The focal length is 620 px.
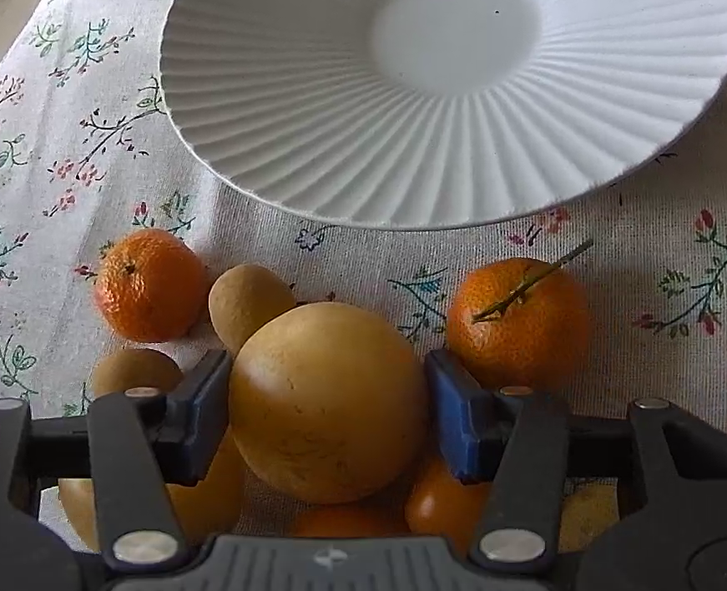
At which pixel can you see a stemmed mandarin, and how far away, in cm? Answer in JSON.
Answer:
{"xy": [522, 321], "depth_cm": 14.3}

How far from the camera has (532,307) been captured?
0.472 ft

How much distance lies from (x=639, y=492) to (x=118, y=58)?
292mm

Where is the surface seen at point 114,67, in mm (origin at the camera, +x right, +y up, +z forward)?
(-122, 110, 273)

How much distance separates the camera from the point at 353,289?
192 mm

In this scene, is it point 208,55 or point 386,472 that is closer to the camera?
point 386,472

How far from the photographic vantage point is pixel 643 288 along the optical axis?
0.16 metres

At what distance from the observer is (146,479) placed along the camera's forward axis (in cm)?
7.2

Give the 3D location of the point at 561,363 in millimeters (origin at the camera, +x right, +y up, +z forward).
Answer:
(47, -17, 144)

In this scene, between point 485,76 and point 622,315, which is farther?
point 485,76

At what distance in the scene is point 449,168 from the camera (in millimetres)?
168

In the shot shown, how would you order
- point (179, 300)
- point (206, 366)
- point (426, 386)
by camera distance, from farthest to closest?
1. point (179, 300)
2. point (426, 386)
3. point (206, 366)

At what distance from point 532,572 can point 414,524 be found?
80 millimetres

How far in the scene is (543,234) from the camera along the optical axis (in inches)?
6.94

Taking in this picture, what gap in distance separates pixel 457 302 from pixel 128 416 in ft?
0.30

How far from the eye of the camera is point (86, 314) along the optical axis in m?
0.21

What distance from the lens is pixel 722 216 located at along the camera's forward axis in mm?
156

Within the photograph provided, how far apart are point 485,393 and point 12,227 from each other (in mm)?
230
